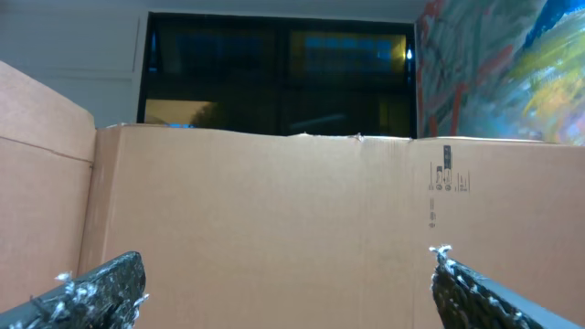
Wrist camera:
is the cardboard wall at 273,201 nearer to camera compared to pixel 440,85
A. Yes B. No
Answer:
A. Yes
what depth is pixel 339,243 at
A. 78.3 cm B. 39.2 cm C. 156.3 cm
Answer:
A. 78.3 cm
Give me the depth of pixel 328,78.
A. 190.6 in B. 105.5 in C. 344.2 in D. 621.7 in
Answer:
B. 105.5 in
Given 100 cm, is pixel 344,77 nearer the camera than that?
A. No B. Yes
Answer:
A. No
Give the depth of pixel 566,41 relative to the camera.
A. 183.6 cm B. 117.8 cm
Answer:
B. 117.8 cm
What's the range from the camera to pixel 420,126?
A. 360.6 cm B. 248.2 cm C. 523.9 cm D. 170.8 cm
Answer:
B. 248.2 cm
